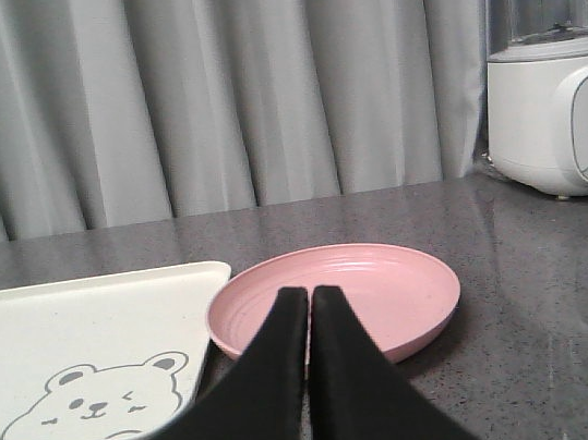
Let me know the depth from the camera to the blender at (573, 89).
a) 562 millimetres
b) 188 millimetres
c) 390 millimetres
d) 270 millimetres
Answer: a
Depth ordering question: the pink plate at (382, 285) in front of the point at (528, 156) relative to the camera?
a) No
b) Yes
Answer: b
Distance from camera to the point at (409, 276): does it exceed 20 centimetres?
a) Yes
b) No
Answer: a
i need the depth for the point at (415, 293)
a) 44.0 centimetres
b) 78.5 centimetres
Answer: a
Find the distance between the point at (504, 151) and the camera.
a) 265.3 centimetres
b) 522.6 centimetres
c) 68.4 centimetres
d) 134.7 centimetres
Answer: c
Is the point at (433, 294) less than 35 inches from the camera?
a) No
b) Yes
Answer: b
